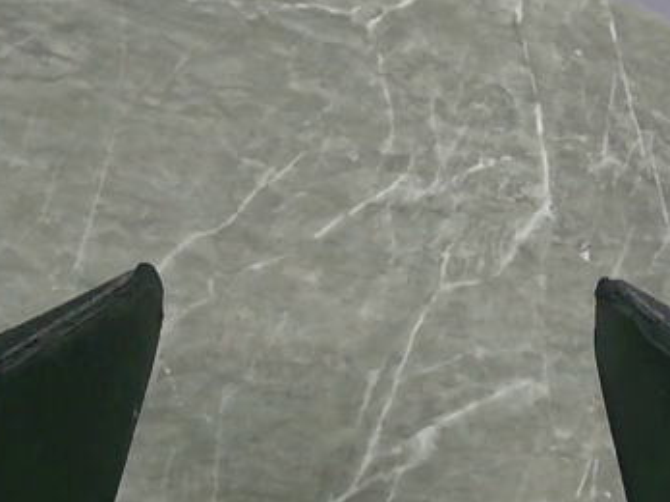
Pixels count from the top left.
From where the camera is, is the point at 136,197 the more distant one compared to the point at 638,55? no
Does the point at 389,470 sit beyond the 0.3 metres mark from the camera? yes
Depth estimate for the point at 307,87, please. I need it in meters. 0.493 metres
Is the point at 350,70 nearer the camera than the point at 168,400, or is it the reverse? the point at 168,400
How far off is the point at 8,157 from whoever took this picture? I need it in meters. 0.406 metres
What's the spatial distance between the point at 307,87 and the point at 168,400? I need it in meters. 0.220 metres
